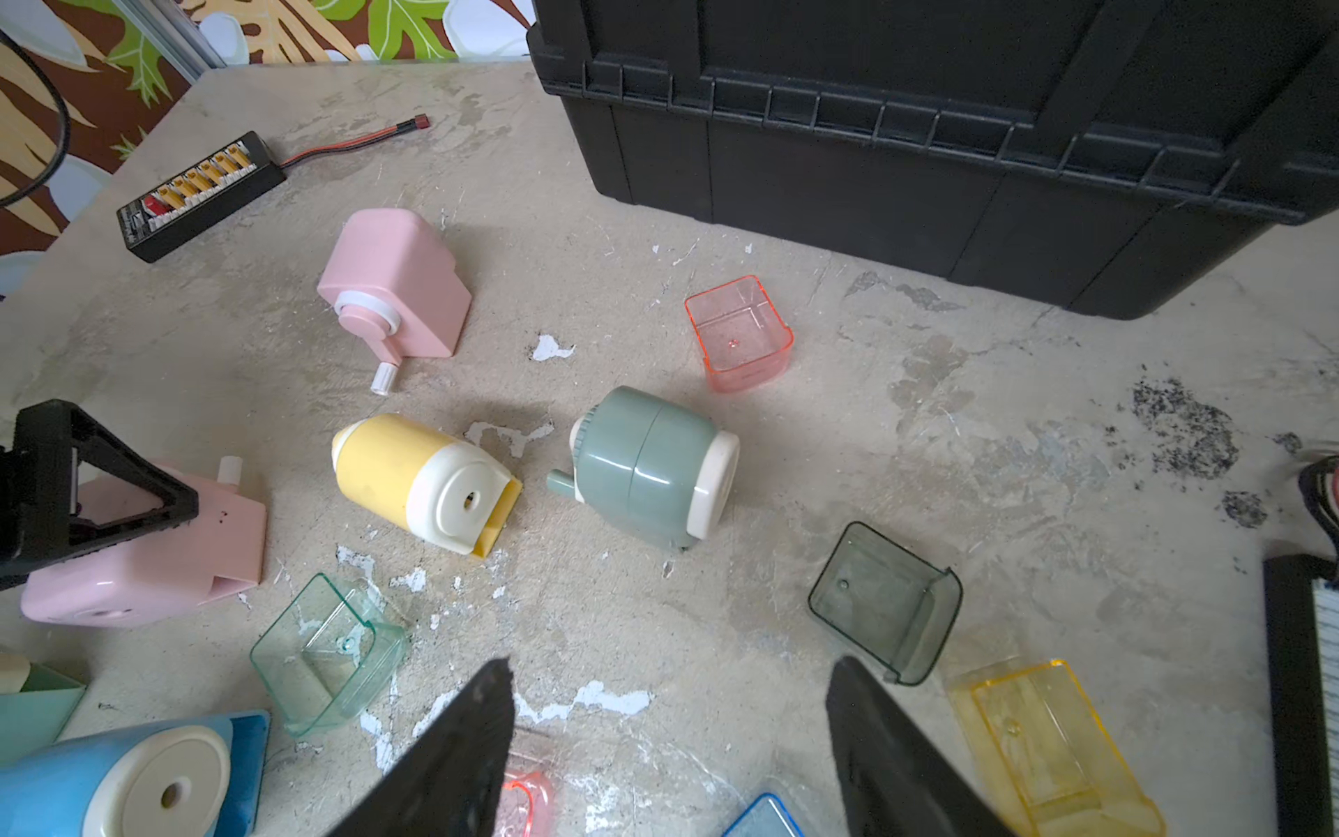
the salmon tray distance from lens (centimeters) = 32
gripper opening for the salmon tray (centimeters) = 6
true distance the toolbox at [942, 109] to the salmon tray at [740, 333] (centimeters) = 15
